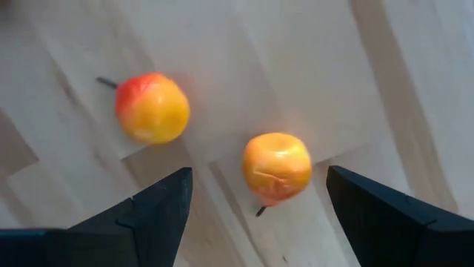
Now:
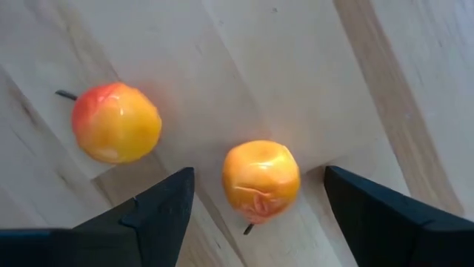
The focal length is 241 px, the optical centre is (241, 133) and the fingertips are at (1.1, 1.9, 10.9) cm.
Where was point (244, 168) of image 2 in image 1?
[262, 156]
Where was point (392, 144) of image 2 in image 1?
[396, 142]
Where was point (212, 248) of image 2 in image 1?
[226, 229]
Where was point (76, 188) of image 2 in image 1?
[108, 166]
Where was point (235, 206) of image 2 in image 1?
[253, 189]
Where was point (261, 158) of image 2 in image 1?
[278, 148]
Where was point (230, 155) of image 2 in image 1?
[251, 144]
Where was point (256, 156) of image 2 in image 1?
[274, 146]
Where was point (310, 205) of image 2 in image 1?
[318, 192]
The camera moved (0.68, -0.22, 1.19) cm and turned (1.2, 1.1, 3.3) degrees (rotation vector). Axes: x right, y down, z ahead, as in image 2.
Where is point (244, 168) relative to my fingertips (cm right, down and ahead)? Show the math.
In image 1: (262, 156)
Lens distortion: small
With the camera's turn undone = (262, 156) rotated by (-1.2, -1.1, -3.3) degrees = (259, 160)
Parallax in x = 259 − 244 = 15 px
Pixels from centre = 259 − 241 = 18 px
Depth = (focal length × move right − pixels from centre × move ahead) ÷ parallax = (241 × 0.68 − 18 × 1.19) ÷ 15 = (163.88 − 21.42) ÷ 15 = 142.46 ÷ 15 = 9.5 cm
Right of the camera = (x − centre x) × depth ÷ focal length = (244 − 241) × 9.5 ÷ 241 = 0.1 cm
Down from the camera = (y − centre y) × depth ÷ focal length = (168 − 133) × 9.5 ÷ 241 = 1.4 cm
Offset = (right, down, depth) − fingertips = (0.1, 1.4, 9.5) − (1.1, 1.9, 10.9) = (-1.0, -0.5, -1.4) cm
Between the fingers? yes
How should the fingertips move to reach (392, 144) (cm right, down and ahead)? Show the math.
In image 1: (396, 142)
Lens distortion: small
With the camera's turn undone = (396, 142) rotated by (-1.2, -1.1, -3.3) degrees = (390, 138)
Parallax in y = 138 − 144 = -6 px, too small to triangulate
Depth ≈ 10.5 cm
Right of the camera = (x − centre x) × depth ÷ focal length = (392 − 241) × 10.5 ÷ 241 = 6.6 cm
Down from the camera = (y − centre y) × depth ÷ focal length = (144 − 133) × 10.5 ÷ 241 = 0.5 cm
Offset = (right, down, depth) − fingertips = (6.6, 0.5, 10.5) − (1.1, 1.9, 10.9) = (5.5, -1.4, -0.4) cm
Between the fingers? no
